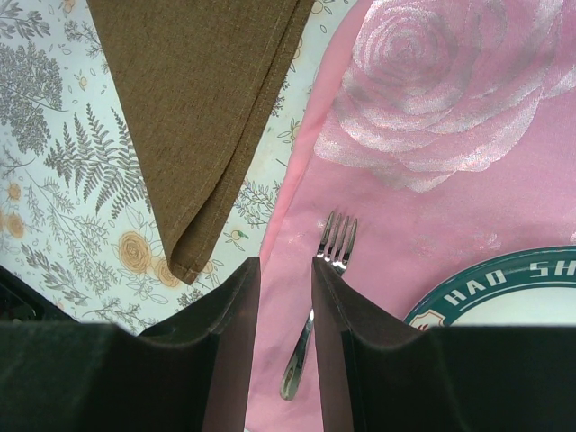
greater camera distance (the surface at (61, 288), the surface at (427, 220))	surface at (61, 288)
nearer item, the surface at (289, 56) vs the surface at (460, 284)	surface at (460, 284)
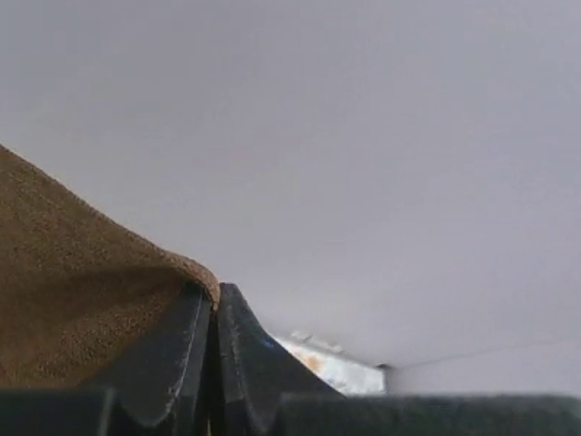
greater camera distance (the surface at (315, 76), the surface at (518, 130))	surface at (518, 130)
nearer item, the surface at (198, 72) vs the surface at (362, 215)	surface at (198, 72)
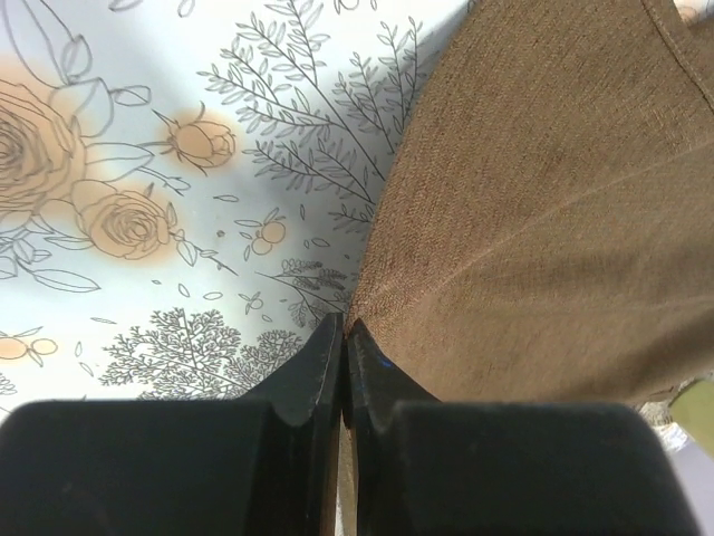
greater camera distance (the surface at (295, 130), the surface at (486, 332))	surface at (486, 332)
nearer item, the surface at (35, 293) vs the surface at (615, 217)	surface at (35, 293)
